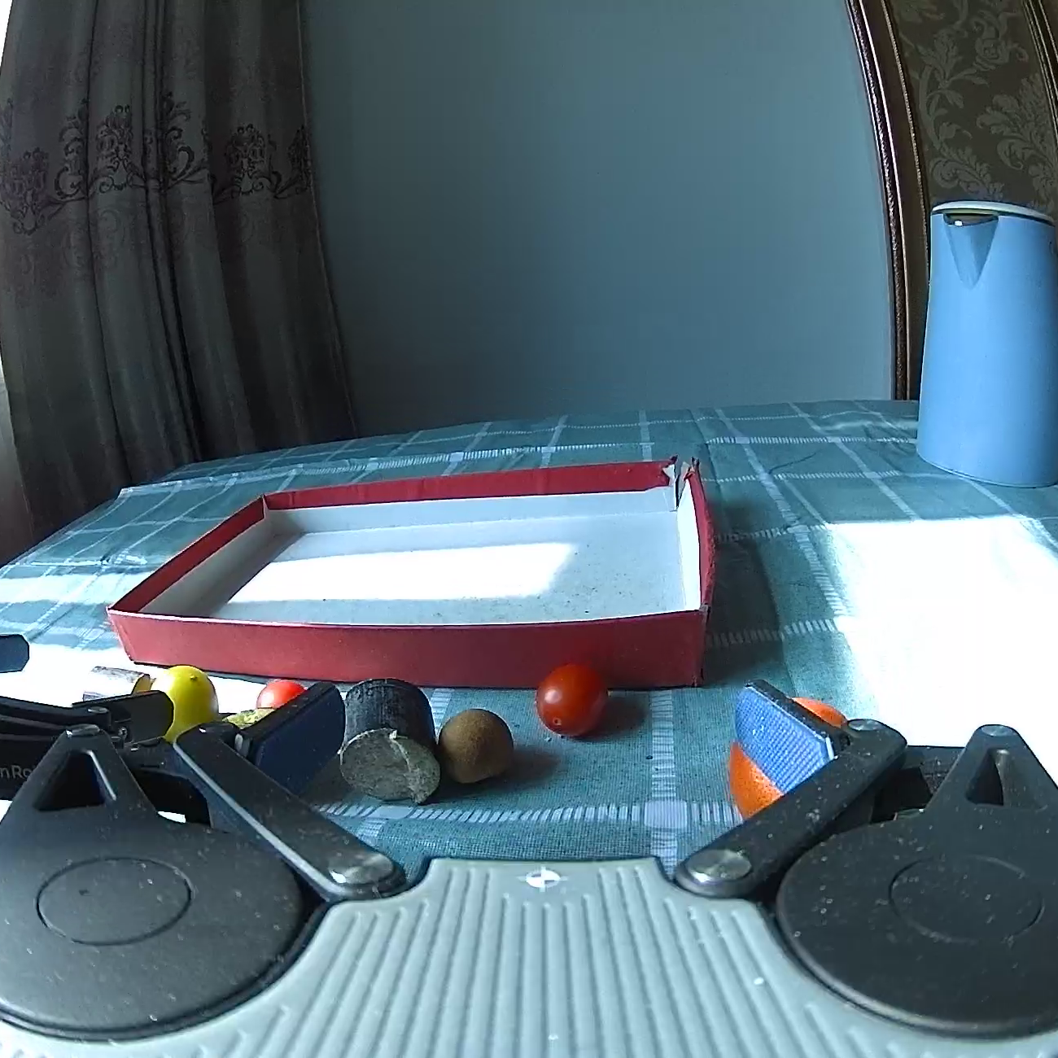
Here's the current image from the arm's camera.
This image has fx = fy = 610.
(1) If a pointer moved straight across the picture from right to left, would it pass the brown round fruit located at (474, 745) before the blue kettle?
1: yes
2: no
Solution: 2
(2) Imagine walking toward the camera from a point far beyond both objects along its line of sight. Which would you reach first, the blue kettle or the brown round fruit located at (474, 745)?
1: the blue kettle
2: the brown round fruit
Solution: 1
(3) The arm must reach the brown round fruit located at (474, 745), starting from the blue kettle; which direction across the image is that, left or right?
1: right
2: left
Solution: 2
